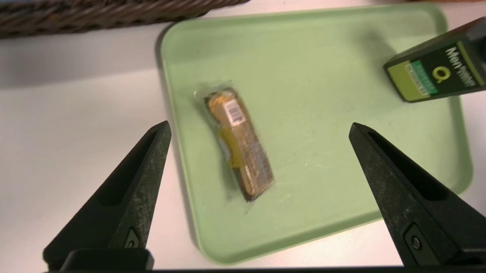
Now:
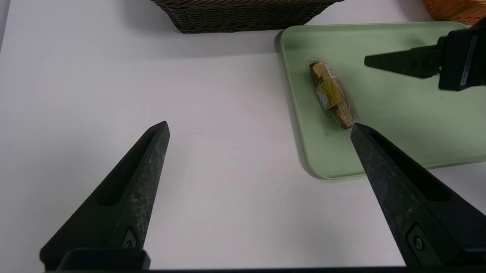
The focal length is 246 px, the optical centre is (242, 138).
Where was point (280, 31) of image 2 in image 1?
[164, 28]
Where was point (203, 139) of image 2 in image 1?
[44, 226]
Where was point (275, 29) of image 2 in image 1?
[155, 24]
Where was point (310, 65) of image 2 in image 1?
[205, 99]
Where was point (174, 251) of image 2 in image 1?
out of view
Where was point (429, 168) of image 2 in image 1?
[356, 224]
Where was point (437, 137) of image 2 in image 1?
hidden
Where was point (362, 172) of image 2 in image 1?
[271, 243]
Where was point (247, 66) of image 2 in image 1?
[111, 96]
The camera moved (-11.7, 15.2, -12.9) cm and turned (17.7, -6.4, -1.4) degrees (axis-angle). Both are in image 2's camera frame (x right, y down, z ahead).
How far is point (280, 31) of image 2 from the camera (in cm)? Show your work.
In image 1: (164, 28)
Lens distortion: small
Corrected for the turn = (164, 28) rotated by (-17.7, 6.4, 1.4) degrees = (200, 111)
Shift in x = 200 - 280 = -80 px
Pixels from centre = 200 - 242 = -42 px
Depth = (focal length * move right - pixels from centre * move ahead) / shift = (246 * (-11.7) - (-42) * (-12.9)) / (-80) = (-2878.2 - 541.8) / (-80) = -3420 / (-80) = 42.8 cm
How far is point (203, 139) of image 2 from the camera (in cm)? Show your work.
In image 1: (44, 226)
Lens distortion: small
Corrected for the turn = (44, 226) rotated by (-17.7, 6.4, 1.4) degrees = (55, 307)
Shift in y = 307 - 139 = 168 px
Pixels from centre = 307 - 138 = 169 px
Depth = (focal length * move down - pixels from centre * move ahead) / shift = (246 * 15.2 - 169 * (-12.9)) / 168 = (3739.2 - (-2180.1)) / 168 = 5919.3 / 168 = 35.2 cm
